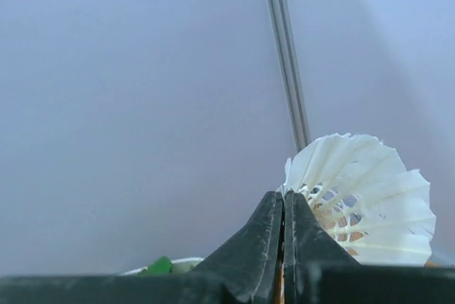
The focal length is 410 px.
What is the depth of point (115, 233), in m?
0.841
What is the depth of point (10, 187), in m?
0.702
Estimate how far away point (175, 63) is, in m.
0.819
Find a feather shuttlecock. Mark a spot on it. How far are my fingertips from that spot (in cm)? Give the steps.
Where the fingertips would meet: at (267, 202), depth ≈ 14.9 cm
Feather shuttlecock: at (366, 195), depth ≈ 17.0 cm
Forward = object depth - fingertip depth = 17.0 - 14.9 = 2.1 cm
Right of the fingertips ≈ 4.1 cm
Down from the fingertips ≈ 0.0 cm
Distance = √(forward² + right² + down²) = √(2.1² + 4.1² + 0.0²) = 4.6 cm
